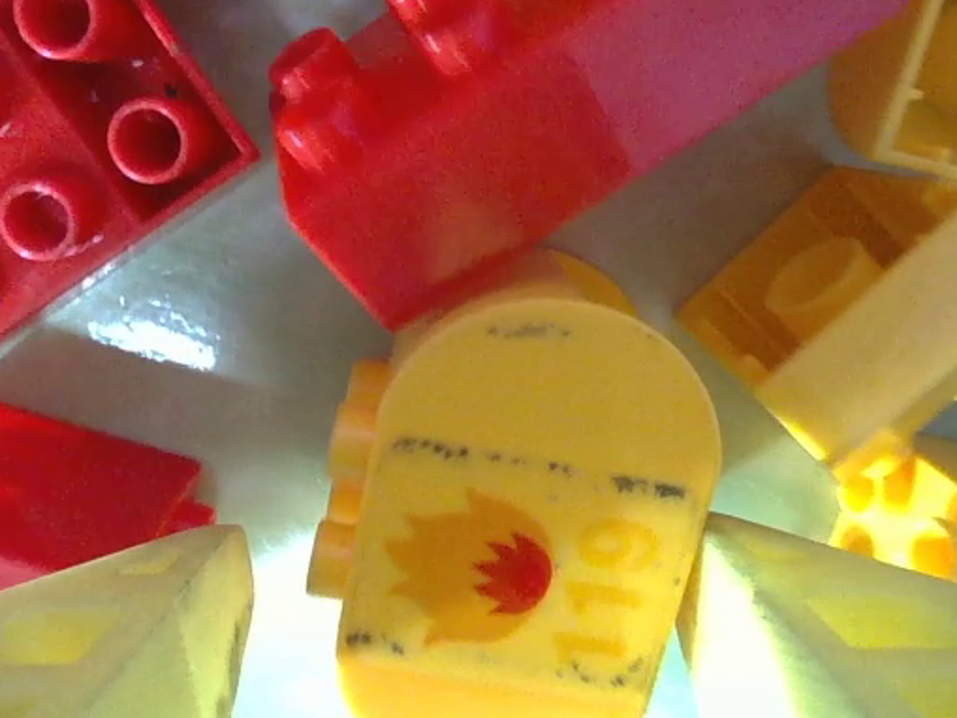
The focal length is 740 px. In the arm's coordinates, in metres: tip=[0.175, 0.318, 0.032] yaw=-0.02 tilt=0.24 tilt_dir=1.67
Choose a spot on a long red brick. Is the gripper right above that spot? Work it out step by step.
Long red brick: at (593, 61)
Where the gripper would land: (461, 554)
Offset right in the image ≈ 0.014 m
Offset up in the image ≈ 0.059 m
Image right, in the arm's axes = (cos(yaw), sin(yaw)) = (cos(-0.02), sin(-0.02)) = (1.000, -0.020)
Image up, in the arm's axes = (-sin(yaw), cos(yaw)) = (0.020, 1.000)
Move = offset right × image right + offset up × image up = 0.014 × (1.000, -0.020) + 0.059 × (0.020, 1.000) = (0.015, 0.059) m
New position = tip + move = (0.175, 0.318) + (0.015, 0.059) = (0.190, 0.377) m
Distance to move = √(0.015² + 0.059²) = 0.061 m
Lined up (within 0.02 m)? 0.061 ≥ 0.02, so no
